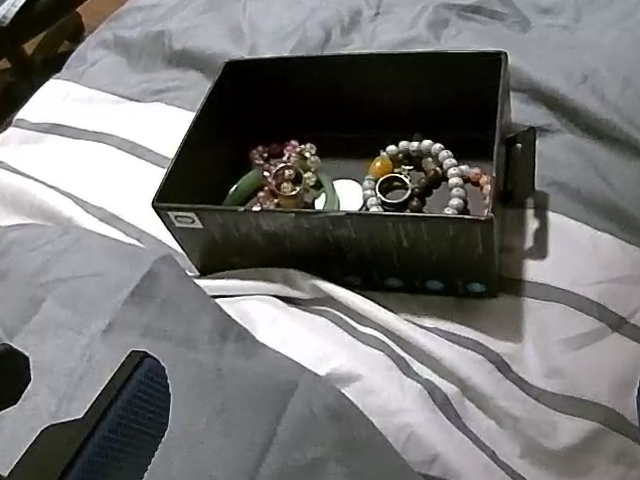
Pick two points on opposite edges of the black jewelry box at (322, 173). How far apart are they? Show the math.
Actual size ≈ 20.1 cm
Edge pixels: (167, 173), (533, 173)
Size in the image = 533 - 167 = 366 px
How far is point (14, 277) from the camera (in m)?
0.22
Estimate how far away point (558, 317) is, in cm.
29.9
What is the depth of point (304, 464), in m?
0.17
